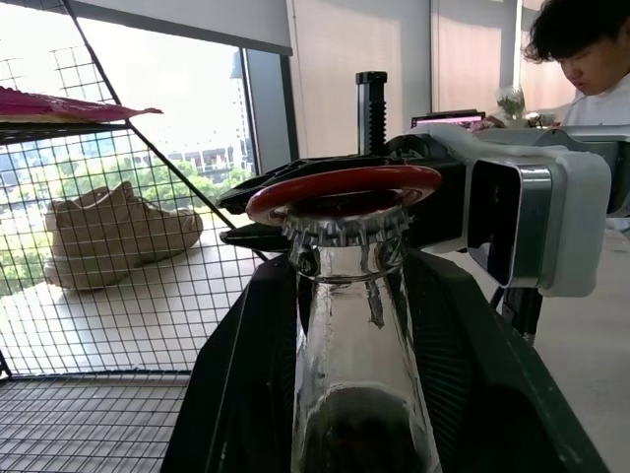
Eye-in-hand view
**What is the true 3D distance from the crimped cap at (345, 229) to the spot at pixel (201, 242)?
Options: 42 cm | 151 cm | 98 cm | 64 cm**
64 cm

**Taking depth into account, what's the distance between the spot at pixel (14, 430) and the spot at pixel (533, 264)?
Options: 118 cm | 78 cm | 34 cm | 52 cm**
34 cm

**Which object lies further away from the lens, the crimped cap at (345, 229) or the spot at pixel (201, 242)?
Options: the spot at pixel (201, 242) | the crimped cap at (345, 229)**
the spot at pixel (201, 242)

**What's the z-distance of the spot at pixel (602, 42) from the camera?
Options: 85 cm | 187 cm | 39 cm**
85 cm

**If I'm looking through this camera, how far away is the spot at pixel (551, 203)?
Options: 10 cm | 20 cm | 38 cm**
10 cm

